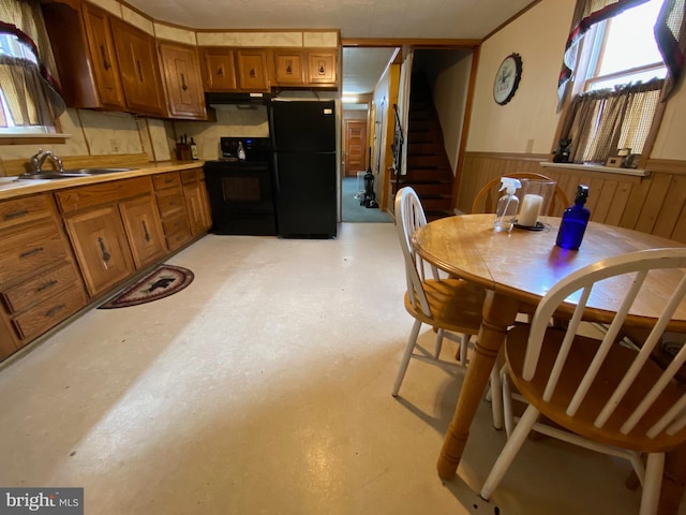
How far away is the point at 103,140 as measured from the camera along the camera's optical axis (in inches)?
106

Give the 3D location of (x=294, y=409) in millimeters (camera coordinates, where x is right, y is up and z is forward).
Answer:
(-218, -679, 1276)

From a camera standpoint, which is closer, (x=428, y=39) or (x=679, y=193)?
(x=679, y=193)

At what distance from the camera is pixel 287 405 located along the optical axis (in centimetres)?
130

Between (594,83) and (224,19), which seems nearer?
(594,83)

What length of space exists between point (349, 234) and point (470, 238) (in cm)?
264

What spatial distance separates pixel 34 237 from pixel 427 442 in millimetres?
2258

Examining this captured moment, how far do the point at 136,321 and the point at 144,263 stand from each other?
2.46 ft

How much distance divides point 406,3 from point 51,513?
3901mm

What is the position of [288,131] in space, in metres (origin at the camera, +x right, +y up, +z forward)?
(-0.58, 1.35, 3.05)

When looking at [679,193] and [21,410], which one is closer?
[21,410]

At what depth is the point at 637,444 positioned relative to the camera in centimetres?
68

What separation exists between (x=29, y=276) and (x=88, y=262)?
376 millimetres

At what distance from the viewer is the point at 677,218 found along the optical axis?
157cm

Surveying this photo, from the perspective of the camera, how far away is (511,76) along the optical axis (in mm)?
2938

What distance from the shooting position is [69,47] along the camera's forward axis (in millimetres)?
2219

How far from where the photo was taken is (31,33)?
6.84 ft

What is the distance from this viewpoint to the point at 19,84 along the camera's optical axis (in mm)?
1982

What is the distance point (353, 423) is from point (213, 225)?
3115mm

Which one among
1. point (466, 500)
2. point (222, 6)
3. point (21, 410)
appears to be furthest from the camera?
point (222, 6)

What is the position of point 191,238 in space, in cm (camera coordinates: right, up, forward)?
(-168, 21, 316)

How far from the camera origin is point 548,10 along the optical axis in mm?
2426

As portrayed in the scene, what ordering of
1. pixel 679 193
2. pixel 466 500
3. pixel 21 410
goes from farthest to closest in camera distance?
pixel 679 193 > pixel 21 410 > pixel 466 500
